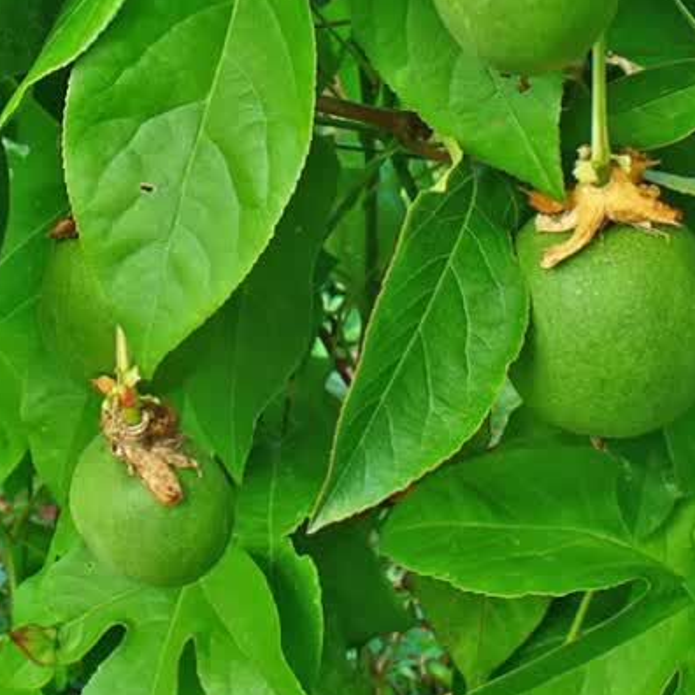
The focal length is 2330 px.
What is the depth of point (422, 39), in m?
0.516
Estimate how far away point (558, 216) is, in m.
0.519
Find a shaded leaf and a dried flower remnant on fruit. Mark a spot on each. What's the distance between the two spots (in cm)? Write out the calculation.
Shaded leaf: pixel (188, 139), depth: about 49.6 cm
Dried flower remnant on fruit: pixel (601, 204), depth: about 51.3 cm
Gap in the image plane: about 9.1 cm
Depth gap = 51.3 - 49.6 = 1.7 cm
Distance = sqrt(gap in the image plane^2 + depth gap^2) = sqrt(9.1^2 + 1.7^2) = 9.3 cm
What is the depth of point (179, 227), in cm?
48.9
